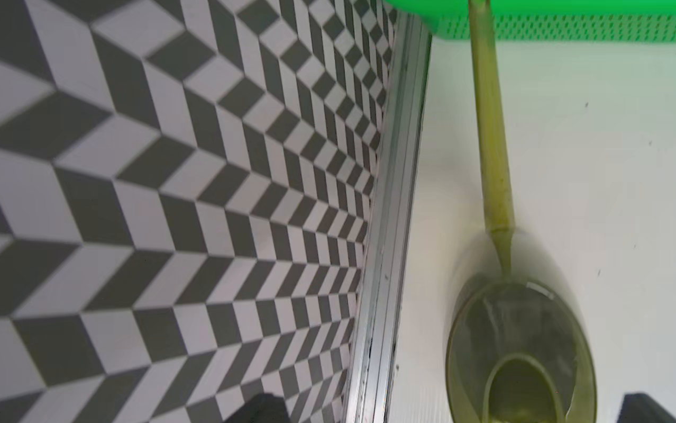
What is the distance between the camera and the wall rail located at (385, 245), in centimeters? about 36.7 cm
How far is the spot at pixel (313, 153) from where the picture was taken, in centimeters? about 30.0 cm
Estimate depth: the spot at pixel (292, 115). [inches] about 10.7 in
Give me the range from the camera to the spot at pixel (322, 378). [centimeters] about 34.8 cm
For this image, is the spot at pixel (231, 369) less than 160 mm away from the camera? nope
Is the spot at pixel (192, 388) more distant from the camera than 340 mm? nope
